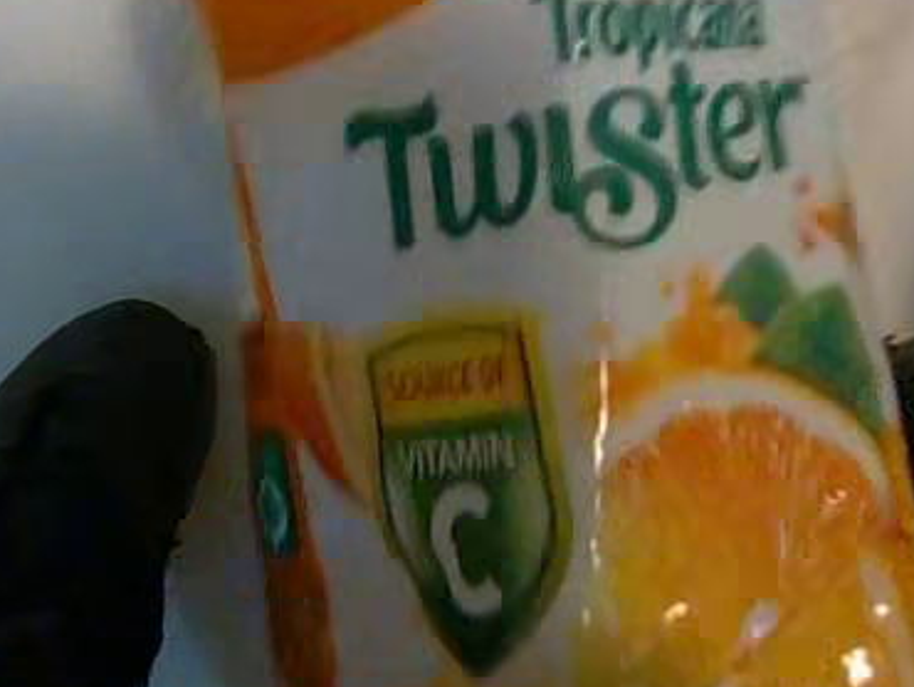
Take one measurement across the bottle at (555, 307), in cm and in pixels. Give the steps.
Actual size ≈ 4.6 cm
Edges: (245, 358), (857, 259)
Size in the image = √((857 - 245)² + (358 - 259)²) = 620 px
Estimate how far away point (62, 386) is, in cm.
7.8
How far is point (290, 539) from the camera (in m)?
0.073
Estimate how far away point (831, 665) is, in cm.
6.5
